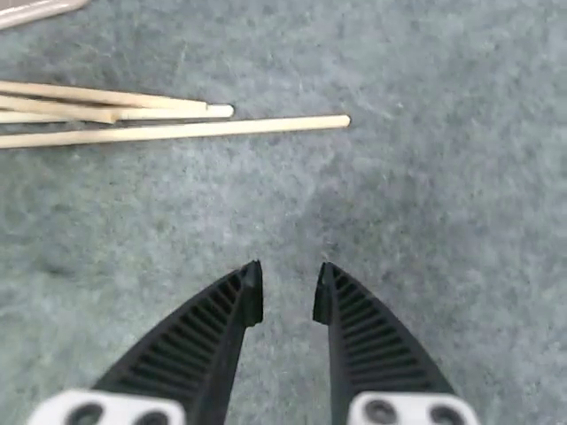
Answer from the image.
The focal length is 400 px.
point 155,84 camera range - 20.1 centimetres
point 434,321 z distance from camera - 17.5 centimetres
point 244,65 / point 155,84 distance - 4.5 centimetres
point 149,58 depth estimate - 20.2 centimetres
measured depth of point 436,236 - 18.1 centimetres
depth of point 244,65 - 19.9 centimetres
point 533,157 distance from viewpoint - 18.4 centimetres
measured distance point 434,321 to point 533,157 - 8.8 centimetres
